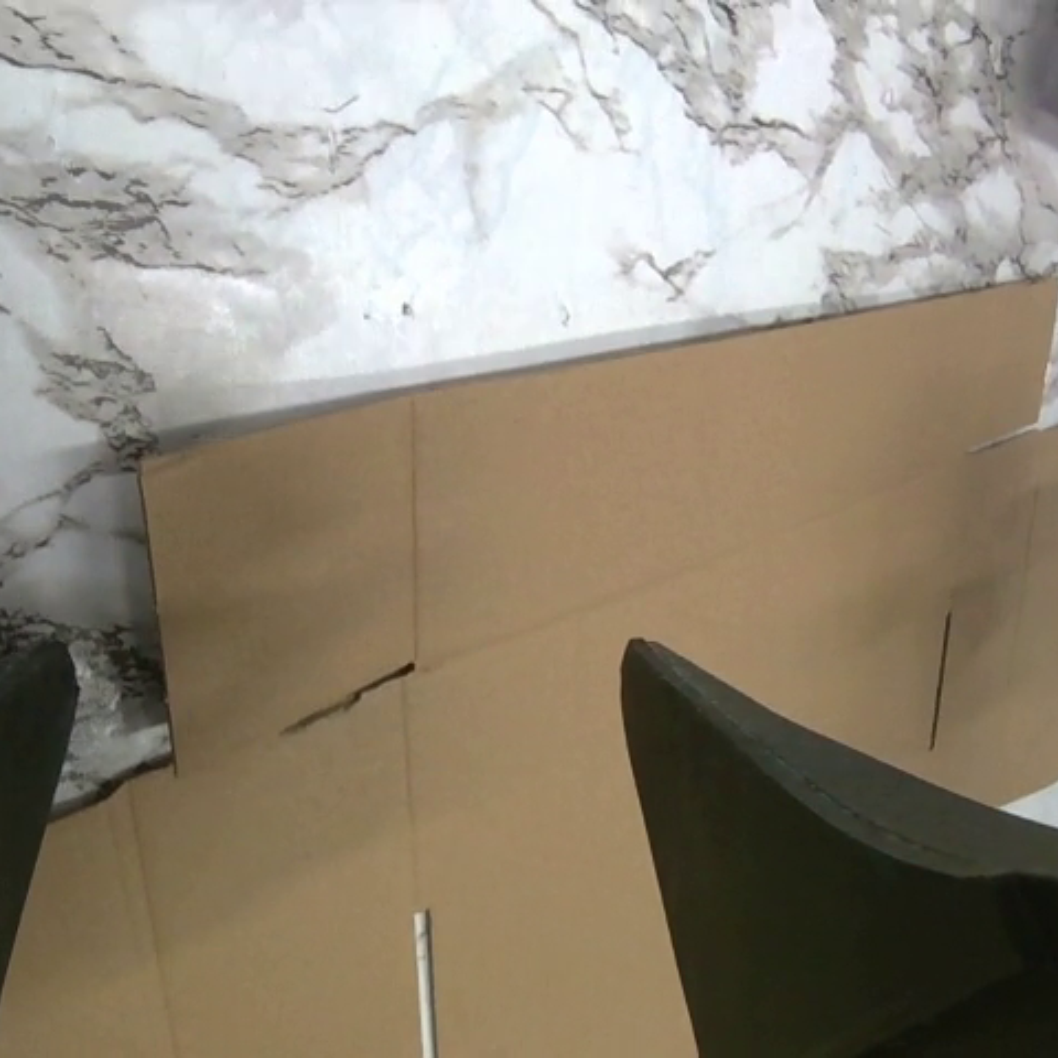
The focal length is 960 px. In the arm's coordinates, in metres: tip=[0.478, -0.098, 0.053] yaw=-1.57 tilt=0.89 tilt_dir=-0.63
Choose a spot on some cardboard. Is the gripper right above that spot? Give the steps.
Cardboard: pixel (728, 497)
Where the gripper would land: (244, 616)
Offset right in the picture ≈ 0.146 m
Offset up in the picture ≈ 0.009 m
Picture right, in the arm's axes = (cos(yaw), sin(yaw)) = (cos(-1.57), sin(-1.57)) = (0.001, -1.000)
Picture up, in the arm's axes = (-sin(yaw), cos(yaw)) = (1.000, 0.001)
Move = offset right × picture right + offset up × picture up = 0.146 × (0.001, -1.000) + 0.009 × (1.000, 0.001) = (0.009, -0.146) m
Target = tip + move = (0.478, -0.098) + (0.009, -0.146) = (0.487, -0.244) m
Distance to move = √(0.009² + (-0.146)²) = 0.146 m
Lined up (within 0.02 m)? 0.146 ≥ 0.02, so no
